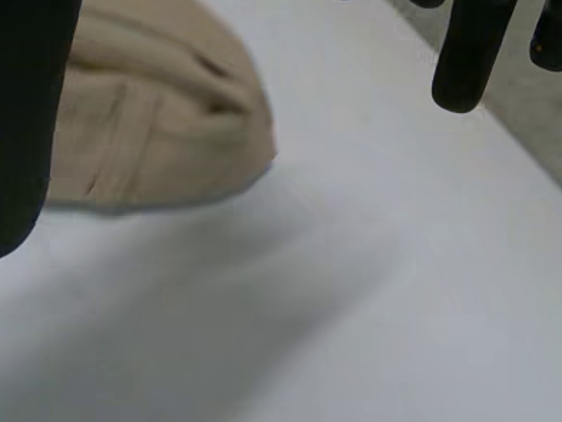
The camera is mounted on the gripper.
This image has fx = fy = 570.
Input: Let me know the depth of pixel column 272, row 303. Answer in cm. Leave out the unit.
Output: 36.1
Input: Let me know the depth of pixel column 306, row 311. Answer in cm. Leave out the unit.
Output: 37.0
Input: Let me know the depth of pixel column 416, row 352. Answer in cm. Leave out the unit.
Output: 38.6
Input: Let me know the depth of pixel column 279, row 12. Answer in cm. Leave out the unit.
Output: 56.4
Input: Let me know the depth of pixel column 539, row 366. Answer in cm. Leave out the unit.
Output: 42.2
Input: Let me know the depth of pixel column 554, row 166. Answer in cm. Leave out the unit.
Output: 61.6
